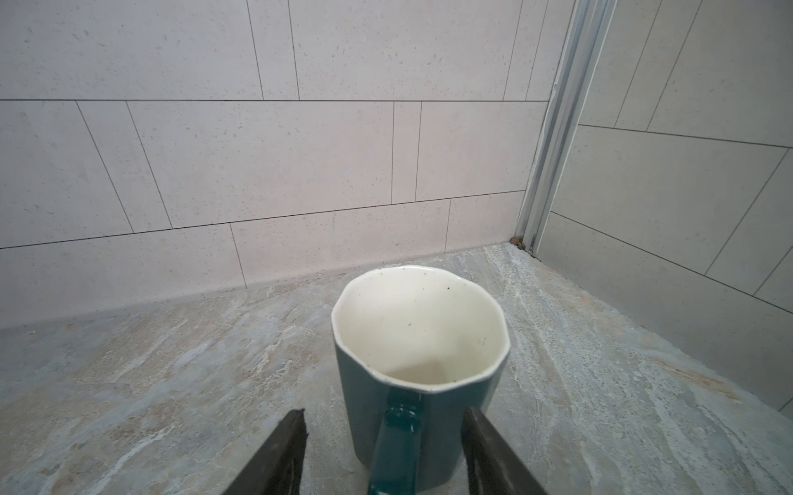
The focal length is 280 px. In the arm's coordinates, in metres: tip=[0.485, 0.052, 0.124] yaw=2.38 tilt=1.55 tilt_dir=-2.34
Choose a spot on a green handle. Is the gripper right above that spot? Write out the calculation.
Green handle: pixel (397, 447)
Spot straight below the gripper: (379, 442)
Error right in the image ~ 0.007 m
Error up in the image ~ -0.002 m
Image right, in the arm's axes = (cos(yaw), sin(yaw)) = (cos(2.38), sin(2.38)) = (-0.724, 0.690)
Image up, in the arm's axes = (-sin(yaw), cos(yaw)) = (-0.690, -0.724)
Move = error right * image right + error up * image up = 0.007 * (-0.724, 0.690) + (-0.002) * (-0.690, -0.724) = (-0.004, 0.006) m
Target = tip + move = (0.485, 0.052) + (-0.004, 0.006) = (0.481, 0.058) m
Distance to move = sqrt((-0.004)**2 + 0.006**2) = 0.007 m
Lined up (within 0.02 m)? 0.007 < 0.02, so yes
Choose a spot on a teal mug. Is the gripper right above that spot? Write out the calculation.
Teal mug: pixel (419, 325)
Spot straight below the gripper: (379, 442)
Error right in the image ~ 0.026 m
Error up in the image ~ 0.080 m
Image right, in the arm's axes = (cos(yaw), sin(yaw)) = (cos(2.38), sin(2.38)) = (-0.724, 0.690)
Image up, in the arm's axes = (-sin(yaw), cos(yaw)) = (-0.690, -0.724)
Move = error right * image right + error up * image up = 0.026 * (-0.724, 0.690) + 0.080 * (-0.690, -0.724) = (-0.074, -0.040) m
Target = tip + move = (0.485, 0.052) + (-0.074, -0.040) = (0.411, 0.012) m
Distance to move = sqrt((-0.074)**2 + (-0.040)**2) = 0.084 m
Lined up (within 0.02 m)? 0.084 >= 0.02, so no
